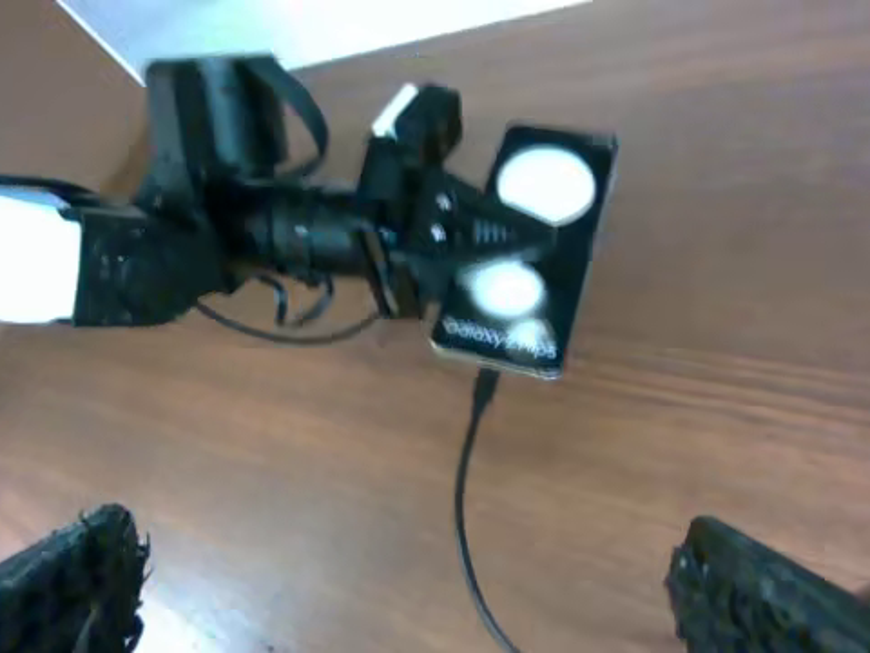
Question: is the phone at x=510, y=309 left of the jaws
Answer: No

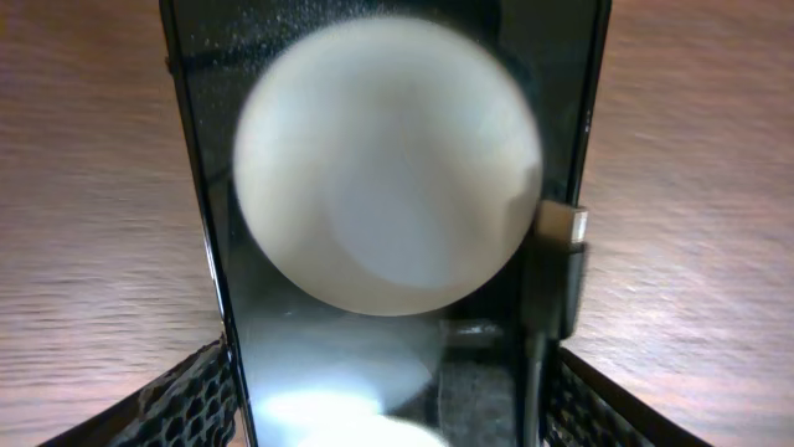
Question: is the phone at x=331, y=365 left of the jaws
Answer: Yes

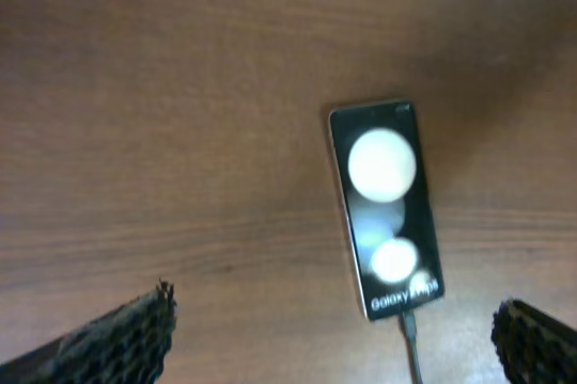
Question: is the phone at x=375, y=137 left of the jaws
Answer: No

